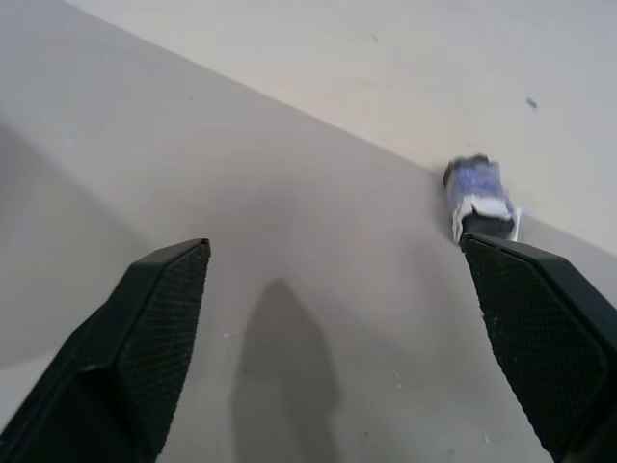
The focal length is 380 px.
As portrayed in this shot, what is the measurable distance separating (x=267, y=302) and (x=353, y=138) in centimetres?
8.4

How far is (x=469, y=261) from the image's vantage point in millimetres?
99

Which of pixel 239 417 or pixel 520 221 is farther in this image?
pixel 520 221

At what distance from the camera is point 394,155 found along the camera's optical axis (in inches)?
6.26

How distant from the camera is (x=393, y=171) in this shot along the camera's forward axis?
0.154 meters

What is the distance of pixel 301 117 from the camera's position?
168mm

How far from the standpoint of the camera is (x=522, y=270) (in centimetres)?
7.5

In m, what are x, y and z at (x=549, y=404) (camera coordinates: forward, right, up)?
(0.067, 0.044, -0.031)

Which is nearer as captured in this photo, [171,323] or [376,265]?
[171,323]

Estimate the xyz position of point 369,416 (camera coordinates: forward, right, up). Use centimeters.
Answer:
(9.9, 1.7, -4.9)

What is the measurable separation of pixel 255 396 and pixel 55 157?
0.116m

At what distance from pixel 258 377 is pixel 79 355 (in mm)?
56

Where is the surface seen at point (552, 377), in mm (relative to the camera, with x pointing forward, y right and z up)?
(66, 44, -26)

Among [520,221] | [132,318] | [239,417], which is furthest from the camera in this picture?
[520,221]

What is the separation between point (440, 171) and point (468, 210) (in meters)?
0.035

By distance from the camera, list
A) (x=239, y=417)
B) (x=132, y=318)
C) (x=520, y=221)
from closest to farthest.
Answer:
(x=132, y=318), (x=239, y=417), (x=520, y=221)

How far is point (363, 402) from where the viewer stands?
101 millimetres

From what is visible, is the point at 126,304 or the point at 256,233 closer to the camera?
the point at 126,304

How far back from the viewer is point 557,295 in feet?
0.216

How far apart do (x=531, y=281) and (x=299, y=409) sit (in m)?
0.065

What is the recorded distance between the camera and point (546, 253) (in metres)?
0.077

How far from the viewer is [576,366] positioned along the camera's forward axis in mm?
61

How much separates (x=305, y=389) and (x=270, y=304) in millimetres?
26
